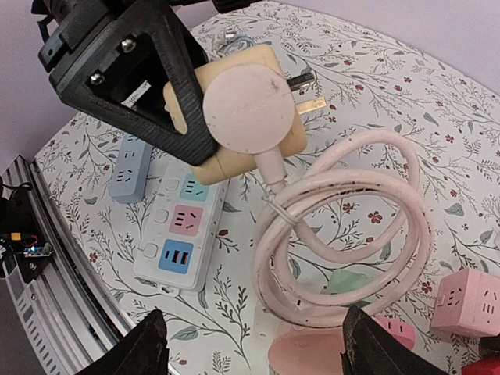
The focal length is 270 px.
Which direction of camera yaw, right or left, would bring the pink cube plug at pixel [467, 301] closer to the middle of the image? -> Right.
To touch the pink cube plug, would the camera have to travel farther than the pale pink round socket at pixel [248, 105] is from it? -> Yes.
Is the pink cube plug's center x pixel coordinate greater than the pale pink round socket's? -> Yes.
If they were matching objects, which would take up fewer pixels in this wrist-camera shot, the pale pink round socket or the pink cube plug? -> The pink cube plug.
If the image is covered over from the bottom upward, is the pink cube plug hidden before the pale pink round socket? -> Yes.
